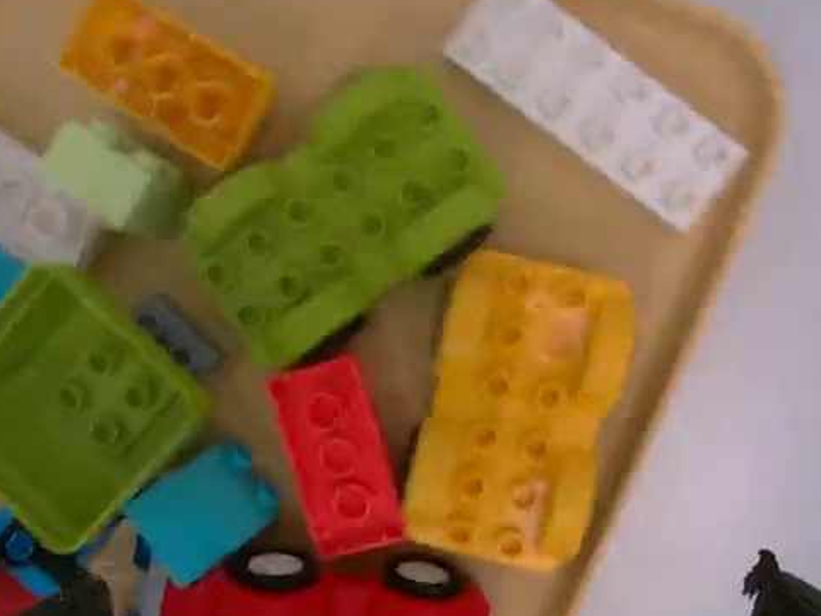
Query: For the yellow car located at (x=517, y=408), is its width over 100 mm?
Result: no
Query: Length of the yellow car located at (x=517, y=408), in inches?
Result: 3.8 in
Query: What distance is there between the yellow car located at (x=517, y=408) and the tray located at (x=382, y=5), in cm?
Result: 13.9 cm
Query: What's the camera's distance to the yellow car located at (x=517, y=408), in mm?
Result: 207 mm
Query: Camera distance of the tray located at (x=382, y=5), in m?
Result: 0.219 m
